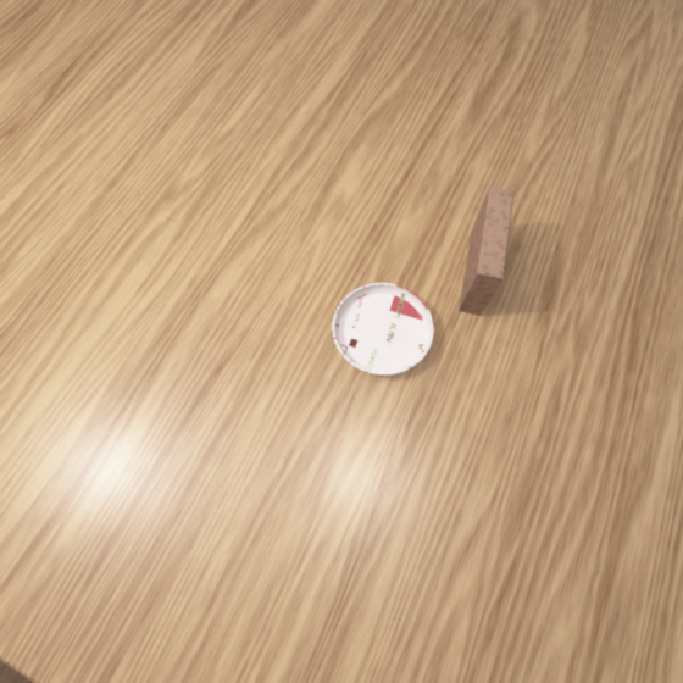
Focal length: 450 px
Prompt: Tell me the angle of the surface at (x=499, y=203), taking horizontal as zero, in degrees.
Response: roughly 0 deg

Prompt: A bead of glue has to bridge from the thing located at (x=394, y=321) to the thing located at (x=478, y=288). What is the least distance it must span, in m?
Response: roughly 0.02 metres

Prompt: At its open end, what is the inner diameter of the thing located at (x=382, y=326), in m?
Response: roughly 0.06 metres

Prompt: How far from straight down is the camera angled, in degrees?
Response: roughly 23 deg

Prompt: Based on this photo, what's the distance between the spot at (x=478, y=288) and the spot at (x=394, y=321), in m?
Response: roughly 0.06 metres

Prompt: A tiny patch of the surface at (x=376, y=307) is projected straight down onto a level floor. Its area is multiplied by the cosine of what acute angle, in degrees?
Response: roughly 0 deg

